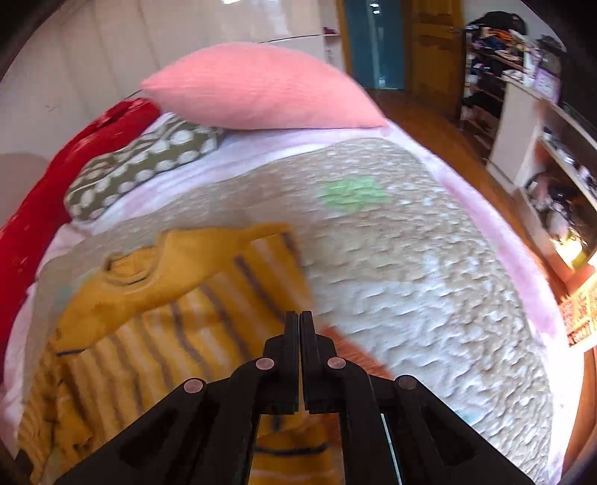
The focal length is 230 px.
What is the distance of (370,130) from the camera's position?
1.197 feet

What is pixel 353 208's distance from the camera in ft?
0.80

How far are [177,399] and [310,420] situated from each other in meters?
0.11

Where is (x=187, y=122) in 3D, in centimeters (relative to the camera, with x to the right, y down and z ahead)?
(-20.8, -26.3, 35.8)

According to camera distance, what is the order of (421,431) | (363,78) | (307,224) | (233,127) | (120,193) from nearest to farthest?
(421,431), (307,224), (233,127), (120,193), (363,78)

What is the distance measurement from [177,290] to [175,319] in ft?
0.13

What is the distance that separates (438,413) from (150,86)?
34.3 cm

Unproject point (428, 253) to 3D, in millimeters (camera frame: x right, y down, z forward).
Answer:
(128, -3, 194)

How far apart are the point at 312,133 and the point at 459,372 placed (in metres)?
0.42

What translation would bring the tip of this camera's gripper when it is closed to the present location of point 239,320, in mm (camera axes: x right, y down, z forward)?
(-44, 13, 42)

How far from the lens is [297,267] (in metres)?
0.19

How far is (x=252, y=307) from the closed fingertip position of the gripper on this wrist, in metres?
0.06

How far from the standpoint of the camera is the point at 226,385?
2.71 inches

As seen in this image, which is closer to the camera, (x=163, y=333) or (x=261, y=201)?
(x=163, y=333)

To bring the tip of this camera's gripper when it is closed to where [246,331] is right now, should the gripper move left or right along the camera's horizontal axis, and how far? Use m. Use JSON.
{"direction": "left", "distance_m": 0.038}

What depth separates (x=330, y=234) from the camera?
0.740 feet

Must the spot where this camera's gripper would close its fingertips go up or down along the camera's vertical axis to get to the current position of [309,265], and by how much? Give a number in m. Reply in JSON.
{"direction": "up", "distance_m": 0.029}

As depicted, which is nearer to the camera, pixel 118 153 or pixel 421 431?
pixel 421 431

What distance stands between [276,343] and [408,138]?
398 millimetres

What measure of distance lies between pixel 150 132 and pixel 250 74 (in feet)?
1.25

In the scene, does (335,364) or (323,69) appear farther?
(323,69)

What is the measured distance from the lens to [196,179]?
361mm

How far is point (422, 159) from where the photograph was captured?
28.5 centimetres

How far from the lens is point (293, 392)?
0.07m

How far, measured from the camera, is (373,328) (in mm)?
168

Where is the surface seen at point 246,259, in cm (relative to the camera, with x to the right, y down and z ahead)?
(-3.9, 0.1, 18.5)

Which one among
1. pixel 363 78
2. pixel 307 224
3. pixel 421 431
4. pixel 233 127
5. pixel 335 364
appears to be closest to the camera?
pixel 421 431
